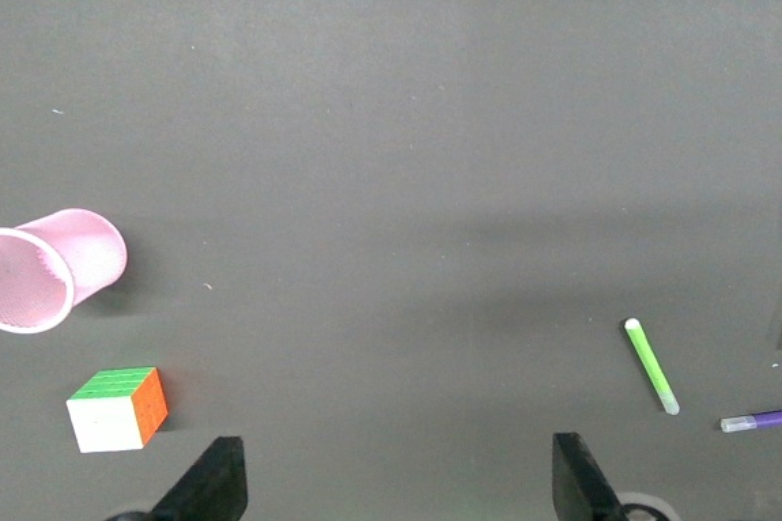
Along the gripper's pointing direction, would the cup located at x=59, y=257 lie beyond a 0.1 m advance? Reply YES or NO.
YES
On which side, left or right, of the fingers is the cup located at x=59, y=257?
left
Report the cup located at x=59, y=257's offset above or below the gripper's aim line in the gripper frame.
0.049 m up
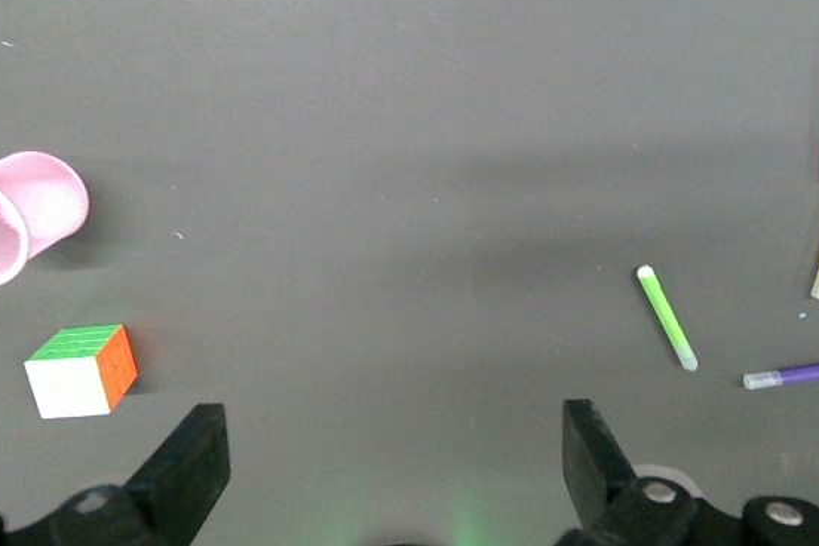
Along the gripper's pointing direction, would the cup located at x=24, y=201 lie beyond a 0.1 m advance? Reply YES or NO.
YES
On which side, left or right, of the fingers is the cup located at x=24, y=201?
left
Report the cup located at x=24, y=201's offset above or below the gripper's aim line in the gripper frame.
0.054 m up
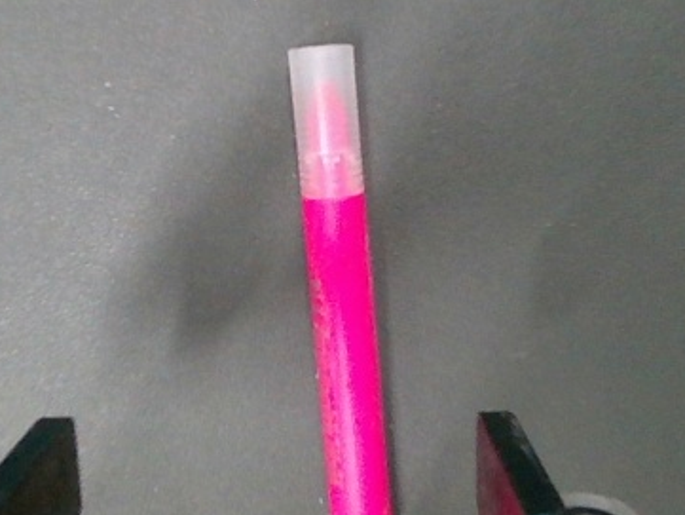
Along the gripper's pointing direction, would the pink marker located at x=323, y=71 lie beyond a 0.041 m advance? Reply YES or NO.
NO
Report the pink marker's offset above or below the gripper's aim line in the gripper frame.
0.089 m up
